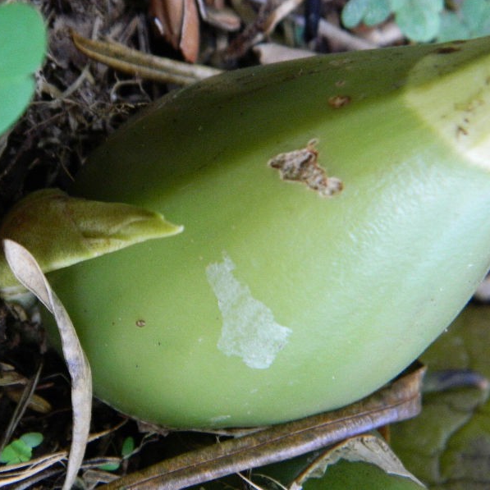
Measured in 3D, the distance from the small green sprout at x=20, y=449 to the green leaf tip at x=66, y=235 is 4.0 centimeters.
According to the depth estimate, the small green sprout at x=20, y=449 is 17.2 centimeters from the camera.
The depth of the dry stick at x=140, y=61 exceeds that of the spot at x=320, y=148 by 5.8 centimeters.
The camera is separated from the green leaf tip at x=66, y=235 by 15.5 centimeters.
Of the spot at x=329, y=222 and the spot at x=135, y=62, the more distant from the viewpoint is the spot at x=135, y=62.
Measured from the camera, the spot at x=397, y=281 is 14.6 centimeters away.
